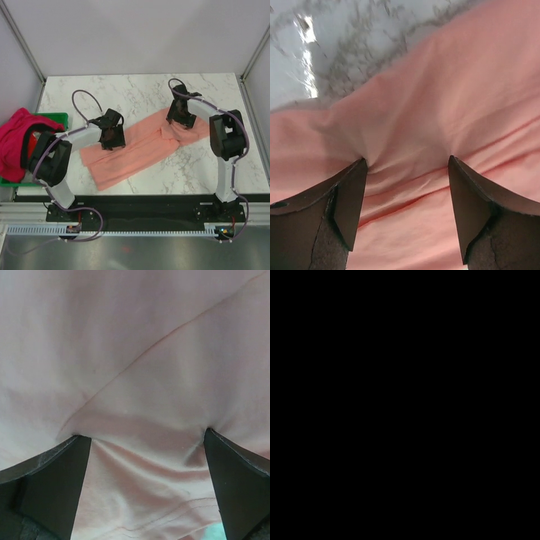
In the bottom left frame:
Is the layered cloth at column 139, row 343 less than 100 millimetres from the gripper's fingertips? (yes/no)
yes
